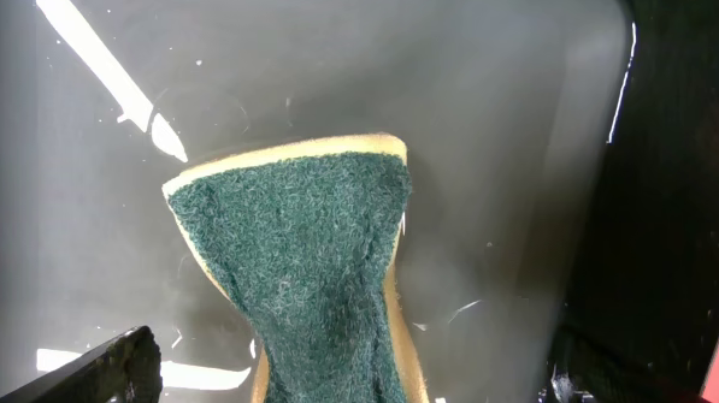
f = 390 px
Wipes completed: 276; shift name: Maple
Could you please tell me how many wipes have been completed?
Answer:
276 wipes
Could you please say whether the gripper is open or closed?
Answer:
It is open.
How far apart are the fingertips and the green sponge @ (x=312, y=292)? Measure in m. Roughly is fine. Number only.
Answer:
0.02
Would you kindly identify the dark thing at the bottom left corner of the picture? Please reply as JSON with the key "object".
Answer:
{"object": "gripper finger"}
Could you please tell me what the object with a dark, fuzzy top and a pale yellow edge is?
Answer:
It looks like a kitchen scrubbing sponge with a scouring pad on top.
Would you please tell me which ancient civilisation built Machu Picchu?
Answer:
The Inca
